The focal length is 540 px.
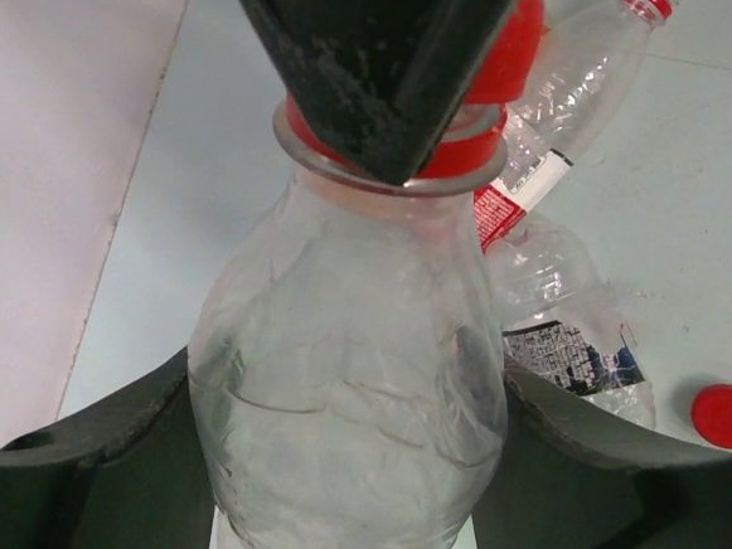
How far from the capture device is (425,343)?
3.39 inches

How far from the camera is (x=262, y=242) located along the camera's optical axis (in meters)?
0.090

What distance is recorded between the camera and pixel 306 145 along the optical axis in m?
0.074

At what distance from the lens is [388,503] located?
0.294 feet

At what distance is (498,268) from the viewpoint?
0.322m

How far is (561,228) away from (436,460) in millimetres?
276

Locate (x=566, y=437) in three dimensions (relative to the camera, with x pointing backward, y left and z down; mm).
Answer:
(-76, -28, 23)

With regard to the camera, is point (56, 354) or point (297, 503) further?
point (56, 354)

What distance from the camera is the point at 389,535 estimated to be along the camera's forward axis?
0.303 ft

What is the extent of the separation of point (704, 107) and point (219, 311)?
0.308m

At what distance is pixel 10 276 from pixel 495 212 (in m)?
0.541

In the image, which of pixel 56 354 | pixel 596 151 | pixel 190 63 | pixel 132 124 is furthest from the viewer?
pixel 56 354

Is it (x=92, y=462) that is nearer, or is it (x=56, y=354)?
(x=92, y=462)

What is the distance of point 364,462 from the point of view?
8.7cm

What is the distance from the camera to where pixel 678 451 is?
0.070 metres

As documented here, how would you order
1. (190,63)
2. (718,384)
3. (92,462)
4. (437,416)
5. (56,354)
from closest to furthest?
1. (92,462)
2. (437,416)
3. (718,384)
4. (190,63)
5. (56,354)

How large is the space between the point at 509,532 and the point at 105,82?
60.6cm

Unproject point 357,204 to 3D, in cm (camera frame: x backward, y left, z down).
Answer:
(-7.8, 0.1, -1.0)

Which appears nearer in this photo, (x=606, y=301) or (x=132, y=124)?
(x=606, y=301)

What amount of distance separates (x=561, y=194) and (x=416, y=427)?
0.285 m

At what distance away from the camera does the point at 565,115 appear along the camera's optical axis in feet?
0.972

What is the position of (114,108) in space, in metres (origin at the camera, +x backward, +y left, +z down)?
(-0.582, 0.275, -0.181)

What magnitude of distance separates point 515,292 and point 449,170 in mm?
242
